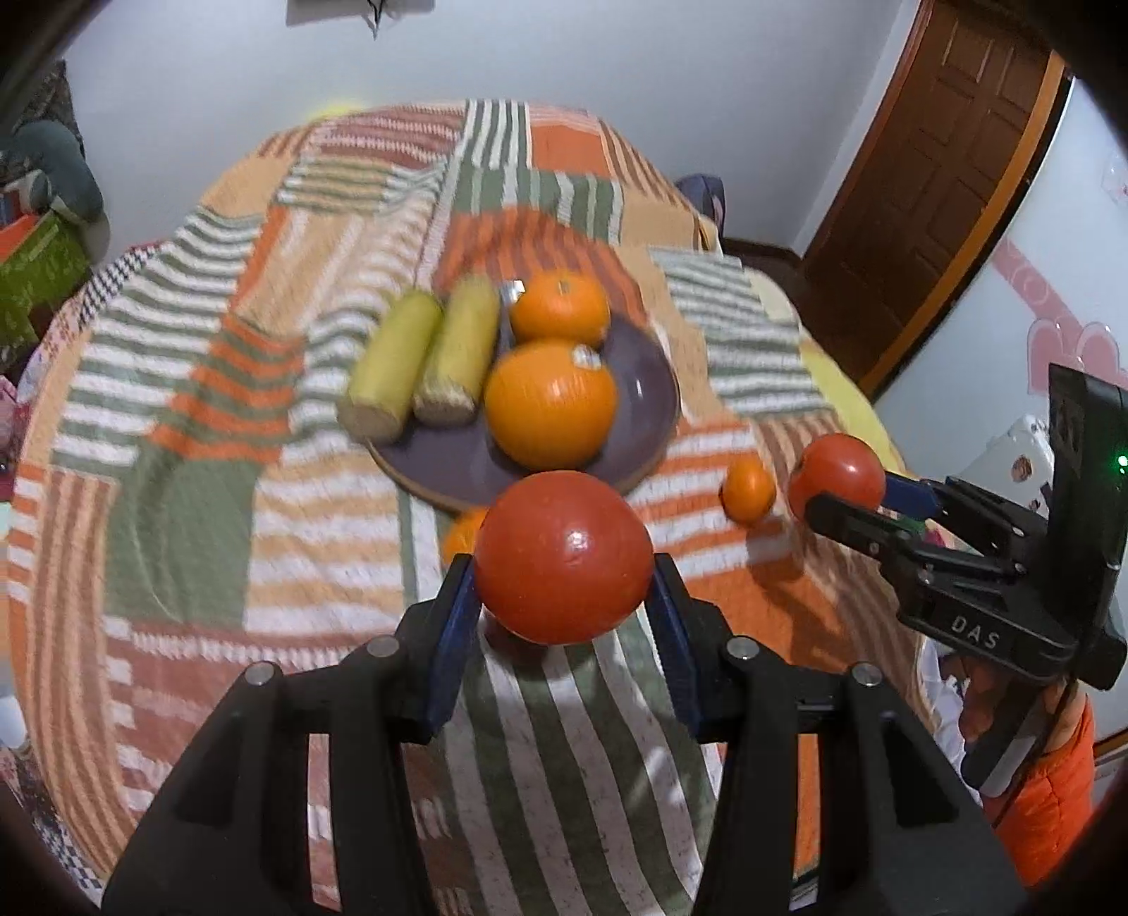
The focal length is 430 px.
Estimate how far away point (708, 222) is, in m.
0.54
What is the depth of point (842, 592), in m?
0.21
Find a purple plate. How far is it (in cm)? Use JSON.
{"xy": [635, 423], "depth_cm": 24.9}
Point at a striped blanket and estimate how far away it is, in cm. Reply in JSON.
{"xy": [212, 452], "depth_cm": 19.0}
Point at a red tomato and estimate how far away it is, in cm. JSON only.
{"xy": [562, 557], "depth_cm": 9.4}
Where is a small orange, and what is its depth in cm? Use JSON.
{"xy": [749, 488], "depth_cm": 22.4}
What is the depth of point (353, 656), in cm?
6.9
